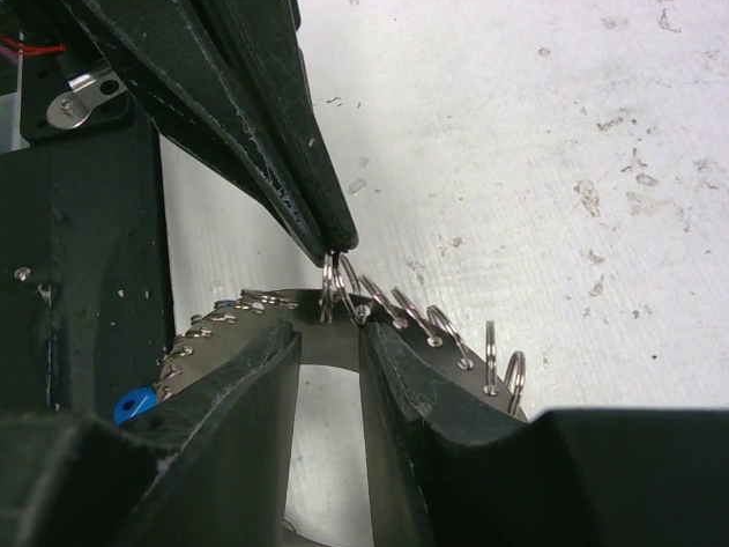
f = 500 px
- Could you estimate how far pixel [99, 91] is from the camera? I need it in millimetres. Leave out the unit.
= 297
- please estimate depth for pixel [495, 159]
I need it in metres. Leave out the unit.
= 0.281
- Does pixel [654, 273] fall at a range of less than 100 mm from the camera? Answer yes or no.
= no
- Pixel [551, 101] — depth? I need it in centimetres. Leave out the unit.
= 29.4
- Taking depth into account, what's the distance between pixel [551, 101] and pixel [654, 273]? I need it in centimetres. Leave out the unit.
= 11.3
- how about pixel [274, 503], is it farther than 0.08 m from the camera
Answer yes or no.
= yes
